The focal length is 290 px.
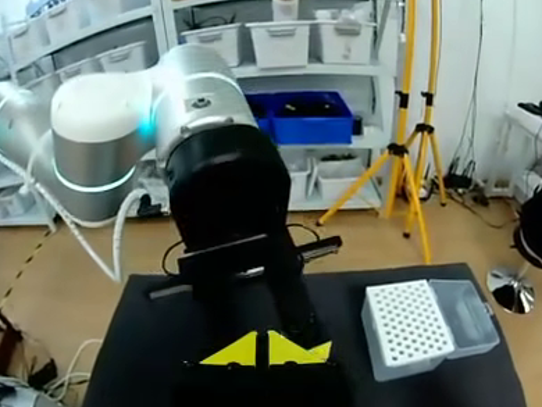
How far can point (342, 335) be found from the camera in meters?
0.404

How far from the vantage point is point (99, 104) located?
0.223 m

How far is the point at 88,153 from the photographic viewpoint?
0.755ft

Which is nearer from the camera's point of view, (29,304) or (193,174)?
(193,174)

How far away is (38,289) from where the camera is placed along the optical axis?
57.41 inches

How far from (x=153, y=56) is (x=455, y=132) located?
220.4cm

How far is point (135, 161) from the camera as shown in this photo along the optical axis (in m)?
0.288

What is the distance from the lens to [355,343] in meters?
0.389

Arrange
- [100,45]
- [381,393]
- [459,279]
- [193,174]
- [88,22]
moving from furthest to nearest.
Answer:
[100,45], [88,22], [459,279], [381,393], [193,174]

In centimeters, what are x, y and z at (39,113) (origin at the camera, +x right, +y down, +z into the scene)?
(-29.8, -12.6, 28.1)

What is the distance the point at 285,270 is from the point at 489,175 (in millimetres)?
2741

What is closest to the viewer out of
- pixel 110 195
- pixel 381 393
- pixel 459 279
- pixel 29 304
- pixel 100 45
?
pixel 110 195

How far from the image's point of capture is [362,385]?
1.090ft

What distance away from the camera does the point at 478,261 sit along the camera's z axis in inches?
58.13

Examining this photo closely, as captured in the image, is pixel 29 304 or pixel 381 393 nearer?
pixel 381 393

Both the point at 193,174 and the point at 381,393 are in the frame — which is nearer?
the point at 193,174

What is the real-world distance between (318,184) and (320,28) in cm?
91.8

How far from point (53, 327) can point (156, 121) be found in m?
1.680

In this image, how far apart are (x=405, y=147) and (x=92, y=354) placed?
6.315 feet

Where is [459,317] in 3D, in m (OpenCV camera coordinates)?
(0.307, 0.176, 0.376)

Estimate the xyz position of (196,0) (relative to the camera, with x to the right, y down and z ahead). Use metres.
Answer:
(-0.347, -0.991, 1.139)

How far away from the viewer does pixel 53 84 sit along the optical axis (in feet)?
4.485

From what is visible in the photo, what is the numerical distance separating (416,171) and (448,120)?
68.7 centimetres
